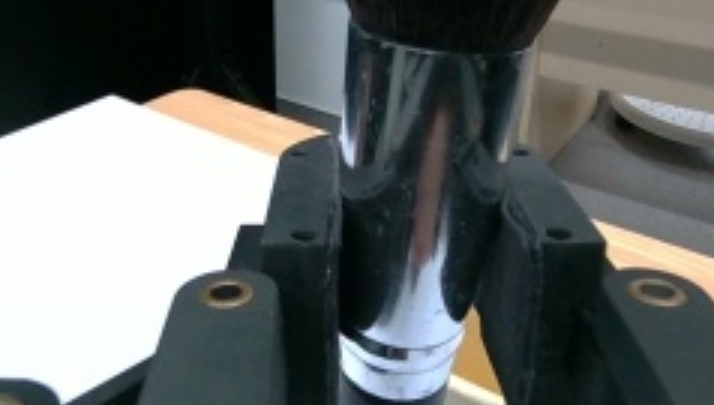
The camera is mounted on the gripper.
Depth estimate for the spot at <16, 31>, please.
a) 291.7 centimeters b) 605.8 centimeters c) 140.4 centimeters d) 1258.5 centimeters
c
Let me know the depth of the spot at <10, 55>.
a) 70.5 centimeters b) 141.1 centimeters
b
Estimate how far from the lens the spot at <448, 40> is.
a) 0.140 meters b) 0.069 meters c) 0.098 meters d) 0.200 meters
b
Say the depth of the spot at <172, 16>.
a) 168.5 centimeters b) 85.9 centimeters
a
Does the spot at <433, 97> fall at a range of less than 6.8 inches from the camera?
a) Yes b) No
a
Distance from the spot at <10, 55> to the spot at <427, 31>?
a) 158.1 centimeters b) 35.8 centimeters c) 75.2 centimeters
a
